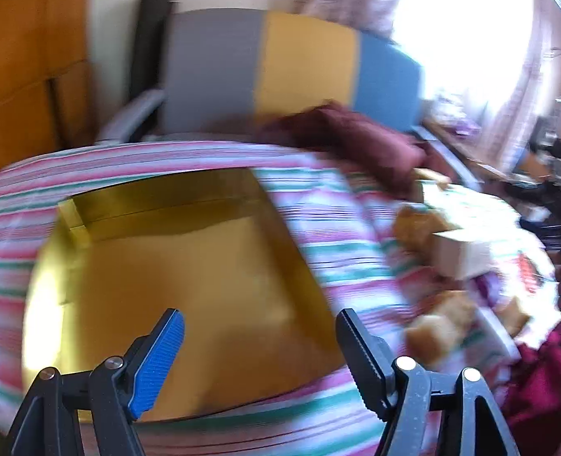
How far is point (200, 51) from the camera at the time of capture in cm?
75.2

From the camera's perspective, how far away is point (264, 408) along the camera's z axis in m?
0.17

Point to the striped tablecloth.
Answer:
(327, 222)

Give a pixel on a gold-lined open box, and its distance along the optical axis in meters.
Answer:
(182, 285), 0.246 meters

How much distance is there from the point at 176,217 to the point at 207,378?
20.9 centimetres

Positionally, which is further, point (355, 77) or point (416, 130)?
point (416, 130)

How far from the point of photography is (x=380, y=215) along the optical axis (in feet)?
1.33

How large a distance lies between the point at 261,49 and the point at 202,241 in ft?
2.81

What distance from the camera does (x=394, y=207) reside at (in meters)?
0.43

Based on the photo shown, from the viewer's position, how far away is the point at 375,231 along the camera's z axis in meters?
0.38

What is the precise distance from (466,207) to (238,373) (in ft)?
2.23

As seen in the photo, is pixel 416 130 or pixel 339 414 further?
pixel 416 130

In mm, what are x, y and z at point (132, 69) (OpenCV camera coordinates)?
(-591, -677, 766)

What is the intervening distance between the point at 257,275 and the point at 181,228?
0.377 ft

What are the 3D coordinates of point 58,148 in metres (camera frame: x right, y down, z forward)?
(-0.946, -0.368, 0.738)

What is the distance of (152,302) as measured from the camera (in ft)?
0.73

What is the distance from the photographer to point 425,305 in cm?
28.1

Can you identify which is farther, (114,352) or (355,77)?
(355,77)

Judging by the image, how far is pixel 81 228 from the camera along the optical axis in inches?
10.38
